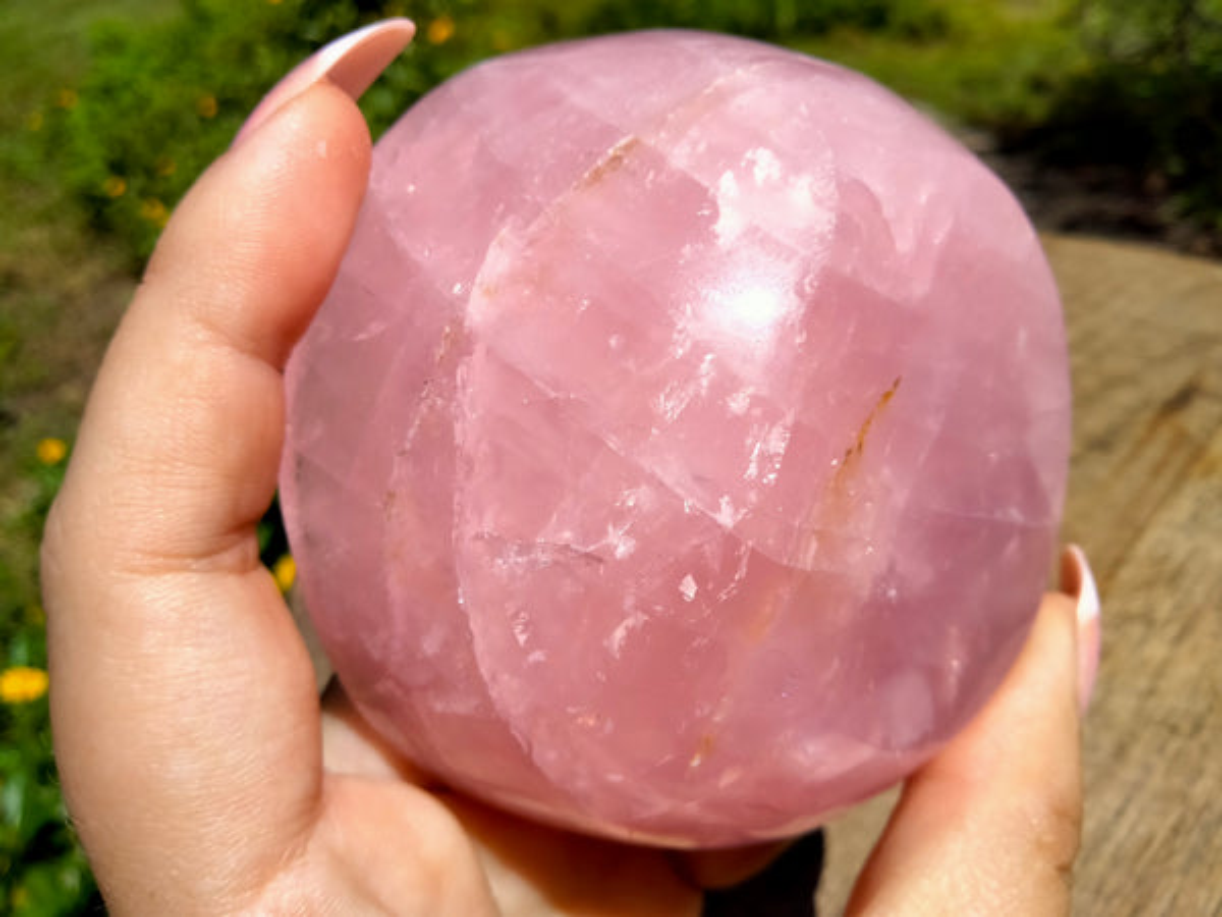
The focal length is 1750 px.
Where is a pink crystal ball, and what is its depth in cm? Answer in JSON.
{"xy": [679, 437], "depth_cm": 18.7}
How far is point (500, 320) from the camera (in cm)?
19.2
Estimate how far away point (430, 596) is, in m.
0.196
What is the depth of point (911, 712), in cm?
20.7
